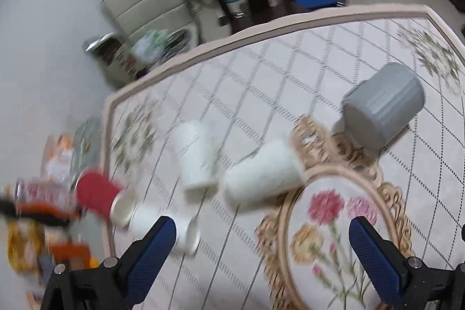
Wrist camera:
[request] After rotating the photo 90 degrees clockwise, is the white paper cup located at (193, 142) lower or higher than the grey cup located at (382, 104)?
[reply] Higher
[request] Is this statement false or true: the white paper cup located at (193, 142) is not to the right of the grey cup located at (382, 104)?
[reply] True
